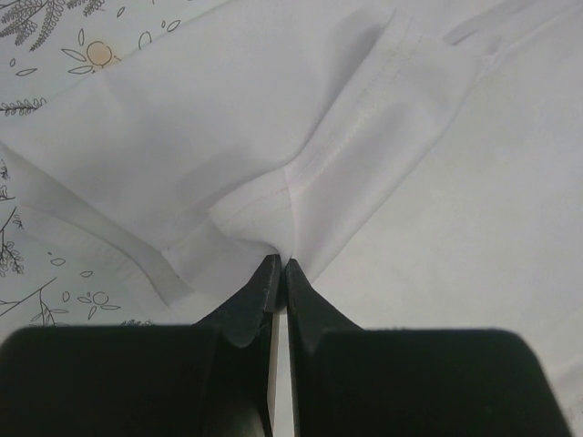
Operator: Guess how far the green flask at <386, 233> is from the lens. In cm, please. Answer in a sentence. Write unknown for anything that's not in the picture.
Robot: unknown
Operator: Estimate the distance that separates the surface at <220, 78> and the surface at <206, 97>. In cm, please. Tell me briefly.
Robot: 1.1cm or so.
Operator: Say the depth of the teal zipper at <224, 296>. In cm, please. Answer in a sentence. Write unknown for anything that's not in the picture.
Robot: unknown
